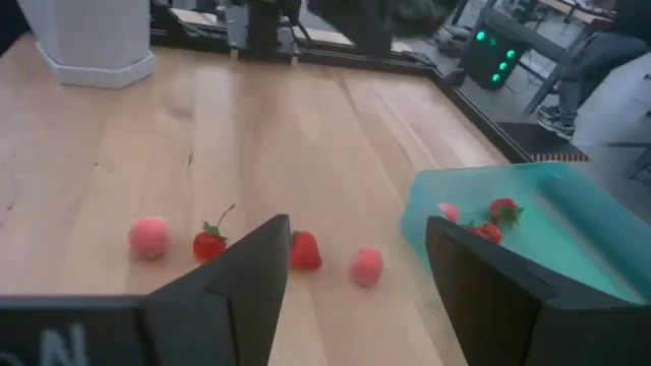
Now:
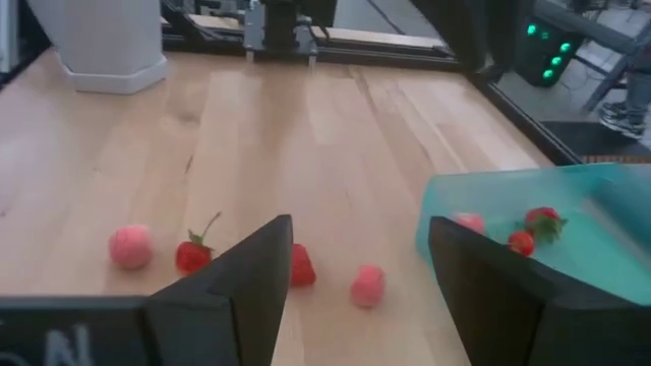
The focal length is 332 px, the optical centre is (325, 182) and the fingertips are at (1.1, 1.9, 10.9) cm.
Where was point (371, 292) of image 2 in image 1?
[370, 273]
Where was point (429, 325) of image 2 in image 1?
[417, 297]
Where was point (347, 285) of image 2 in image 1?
[348, 267]
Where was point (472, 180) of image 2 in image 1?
[448, 176]
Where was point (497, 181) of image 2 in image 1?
[467, 177]
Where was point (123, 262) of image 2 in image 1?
[144, 253]
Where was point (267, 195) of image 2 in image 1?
[264, 187]
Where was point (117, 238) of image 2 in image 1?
[136, 230]
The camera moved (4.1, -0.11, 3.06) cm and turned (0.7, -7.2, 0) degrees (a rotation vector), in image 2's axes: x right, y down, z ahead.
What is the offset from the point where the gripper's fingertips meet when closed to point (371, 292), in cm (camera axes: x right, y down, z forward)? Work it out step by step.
In image 1: (370, 273)
Lens distortion: small
With the camera's turn undone = (370, 273) rotated by (-0.7, 7.2, 0) degrees = (414, 280)
Parallax in x = 414 - 371 = 43 px
Pixels from centre = 414 - 325 = 89 px
Depth = (focal length * move right - pixels from centre * move ahead) / parallax = (332 * 4.1 - 89 * 3.06) / 43 = (1361.2 - 272.34) / 43 = 1088.86 / 43 = 25.3 cm
Right of the camera = (x - centre x) * depth / focal length = (371 - 325) * 25.3 / 332 = 3.5 cm
Down from the camera = (y - centre y) * depth / focal length = (292 - 182) * 25.3 / 332 = 8.4 cm
From the fingertips = (right, down, depth) - fingertips = (3.5, 8.4, 25.3) - (1.1, 1.9, 10.9) = (2.4, 6.5, 14.4) cm
If I closed now, would that point be between the fingertips? no
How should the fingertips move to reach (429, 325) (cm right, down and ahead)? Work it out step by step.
In image 1: (417, 297)
Lens distortion: small
With the camera's turn undone = (417, 297) rotated by (-0.7, 7.2, 0) degrees = (464, 307)
Parallax in x = 464 - 429 = 35 px
Pixels from centre = 464 - 325 = 139 px
Depth = (focal length * move right - pixels from centre * move ahead) / parallax = (332 * 4.1 - 139 * 3.06) / 35 = (1361.2 - 425.34) / 35 = 935.86 / 35 = 26.7 cm
Right of the camera ~ 8.5 cm
Down from the camera ~ 11.7 cm
From the fingertips = (right, down, depth) - fingertips = (8.5, 11.7, 26.7) - (1.1, 1.9, 10.9) = (7.4, 9.8, 15.8) cm
If I closed now, would that point be between the fingertips? no
